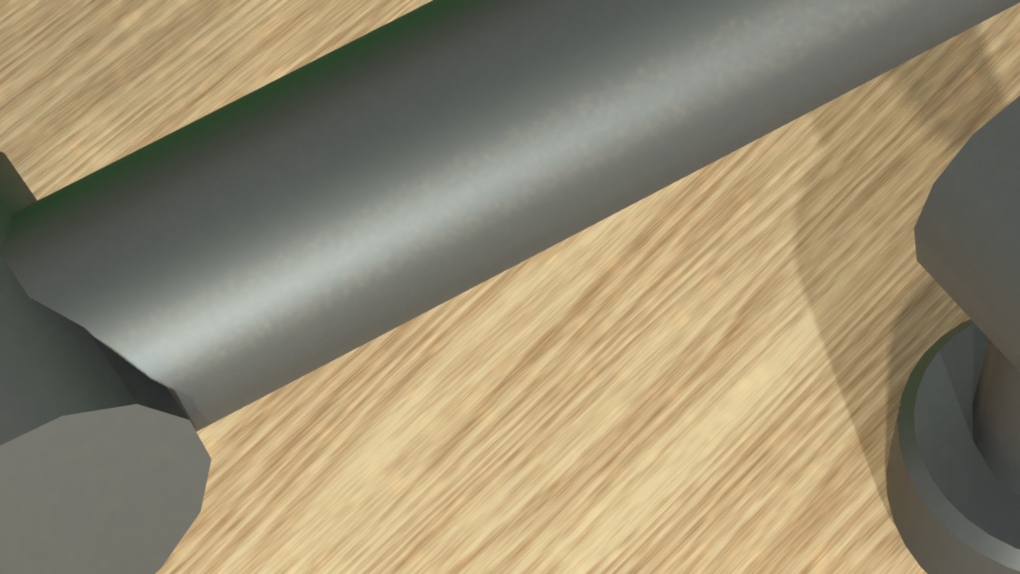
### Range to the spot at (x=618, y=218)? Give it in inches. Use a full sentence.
Looking through the camera, the spot at (x=618, y=218) is about 33.8 in away.

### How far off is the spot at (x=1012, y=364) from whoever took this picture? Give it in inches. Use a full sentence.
Along the camera's viewing axis, the spot at (x=1012, y=364) is 28.6 in out.

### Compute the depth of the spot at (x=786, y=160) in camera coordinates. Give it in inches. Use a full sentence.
The spot at (x=786, y=160) has a depth from the camera of 34.5 in.

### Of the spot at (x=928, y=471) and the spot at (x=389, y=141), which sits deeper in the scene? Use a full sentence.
Of the spot at (x=928, y=471) and the spot at (x=389, y=141), the camera is farther from the spot at (x=928, y=471).

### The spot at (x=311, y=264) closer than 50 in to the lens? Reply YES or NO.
YES

